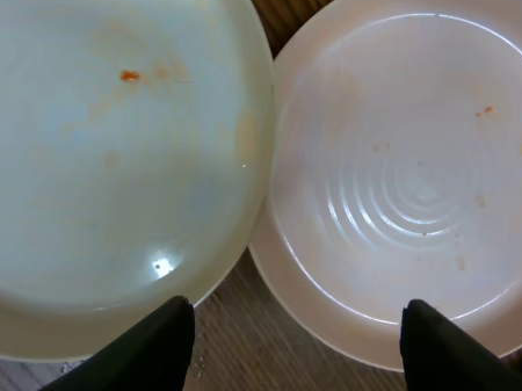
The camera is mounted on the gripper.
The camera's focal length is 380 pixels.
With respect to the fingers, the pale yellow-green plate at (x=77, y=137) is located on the left.
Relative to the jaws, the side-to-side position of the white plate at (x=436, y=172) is 7 cm to the right.
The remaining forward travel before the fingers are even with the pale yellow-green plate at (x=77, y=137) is 9 cm.
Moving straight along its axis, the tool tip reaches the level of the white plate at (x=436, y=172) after 11 cm.
